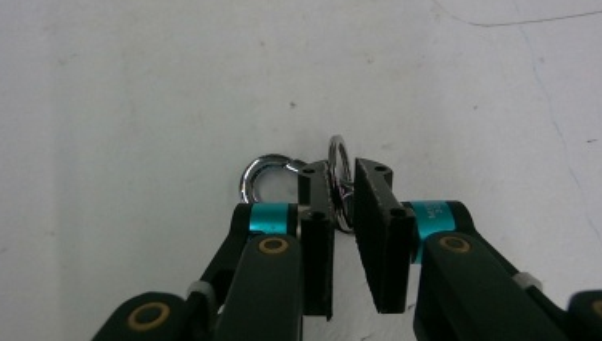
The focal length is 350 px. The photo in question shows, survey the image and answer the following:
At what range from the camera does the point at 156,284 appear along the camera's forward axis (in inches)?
4.41

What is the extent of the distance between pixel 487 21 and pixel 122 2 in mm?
146

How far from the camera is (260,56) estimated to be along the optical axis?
13.2 cm

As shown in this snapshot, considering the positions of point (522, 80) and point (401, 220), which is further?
point (522, 80)

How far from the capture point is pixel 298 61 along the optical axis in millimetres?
133

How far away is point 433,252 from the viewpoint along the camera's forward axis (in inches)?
2.52

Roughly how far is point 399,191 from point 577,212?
0.07m

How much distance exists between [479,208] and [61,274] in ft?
0.47

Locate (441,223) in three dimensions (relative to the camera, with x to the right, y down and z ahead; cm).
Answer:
(3.1, 1.2, 7.7)

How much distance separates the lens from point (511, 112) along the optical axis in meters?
0.14

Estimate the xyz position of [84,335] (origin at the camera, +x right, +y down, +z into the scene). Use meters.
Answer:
(-0.067, 0.051, 0.107)

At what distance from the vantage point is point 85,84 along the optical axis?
4.90 inches

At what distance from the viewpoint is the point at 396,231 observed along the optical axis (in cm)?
7.2

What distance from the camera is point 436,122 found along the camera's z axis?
0.437 feet

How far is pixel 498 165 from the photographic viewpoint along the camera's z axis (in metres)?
0.13

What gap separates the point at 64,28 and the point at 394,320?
0.515 feet

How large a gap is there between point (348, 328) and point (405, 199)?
0.05 metres

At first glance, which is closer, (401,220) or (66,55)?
(401,220)

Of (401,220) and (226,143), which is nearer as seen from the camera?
(401,220)

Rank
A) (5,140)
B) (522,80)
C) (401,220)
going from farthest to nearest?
1. (522,80)
2. (5,140)
3. (401,220)

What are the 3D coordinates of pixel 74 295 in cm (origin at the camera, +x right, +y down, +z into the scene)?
(-7.2, 4.0, 10.9)

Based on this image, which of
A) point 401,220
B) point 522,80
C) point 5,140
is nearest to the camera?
point 401,220

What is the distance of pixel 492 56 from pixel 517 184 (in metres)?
0.05
